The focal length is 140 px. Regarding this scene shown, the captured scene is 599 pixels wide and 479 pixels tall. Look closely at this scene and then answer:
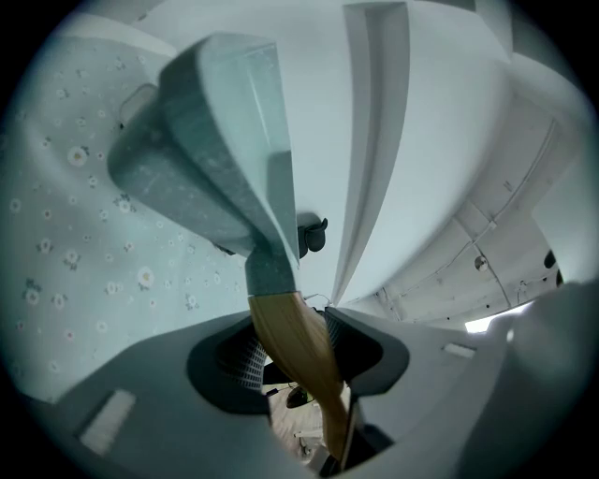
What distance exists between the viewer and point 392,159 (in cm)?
54.6

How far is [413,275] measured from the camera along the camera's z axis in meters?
2.612

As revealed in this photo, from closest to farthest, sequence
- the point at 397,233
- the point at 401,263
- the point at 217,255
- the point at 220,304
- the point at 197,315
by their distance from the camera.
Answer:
the point at 197,315 < the point at 220,304 < the point at 217,255 < the point at 397,233 < the point at 401,263

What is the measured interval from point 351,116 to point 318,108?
6.21 inches

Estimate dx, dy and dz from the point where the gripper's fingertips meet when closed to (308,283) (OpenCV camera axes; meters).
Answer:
(0.117, 0.564, 1.818)

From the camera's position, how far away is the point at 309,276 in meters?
1.728

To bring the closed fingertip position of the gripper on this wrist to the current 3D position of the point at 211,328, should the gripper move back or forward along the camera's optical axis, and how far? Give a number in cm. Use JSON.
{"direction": "back", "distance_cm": 4.1}

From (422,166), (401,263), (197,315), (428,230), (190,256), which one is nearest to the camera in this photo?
(197,315)

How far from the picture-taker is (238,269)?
343mm

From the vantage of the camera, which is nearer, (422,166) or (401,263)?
(422,166)

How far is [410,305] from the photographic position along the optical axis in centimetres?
288.2

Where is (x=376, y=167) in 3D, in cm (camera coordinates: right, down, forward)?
(43.2, -39.9, 68.5)

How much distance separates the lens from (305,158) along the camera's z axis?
0.598 meters

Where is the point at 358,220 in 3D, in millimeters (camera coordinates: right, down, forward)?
(486, -154, 1099)

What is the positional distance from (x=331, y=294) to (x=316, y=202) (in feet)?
8.872

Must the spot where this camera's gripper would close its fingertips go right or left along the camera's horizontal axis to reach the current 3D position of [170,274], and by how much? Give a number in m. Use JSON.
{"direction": "left", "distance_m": 0.174}

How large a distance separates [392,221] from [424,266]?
7.489 feet

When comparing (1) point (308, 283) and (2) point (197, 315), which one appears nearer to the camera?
(2) point (197, 315)

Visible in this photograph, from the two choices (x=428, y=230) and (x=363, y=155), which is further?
(x=428, y=230)

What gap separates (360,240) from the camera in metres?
1.225

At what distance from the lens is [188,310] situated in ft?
0.496

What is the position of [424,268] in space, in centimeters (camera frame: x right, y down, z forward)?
(248.7, 59.7, 224.5)

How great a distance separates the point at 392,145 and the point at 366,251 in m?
0.927

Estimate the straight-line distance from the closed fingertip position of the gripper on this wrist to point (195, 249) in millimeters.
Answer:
210

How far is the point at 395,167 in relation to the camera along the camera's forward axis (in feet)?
1.855

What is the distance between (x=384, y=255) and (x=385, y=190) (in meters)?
1.090

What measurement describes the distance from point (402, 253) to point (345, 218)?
133.7 cm
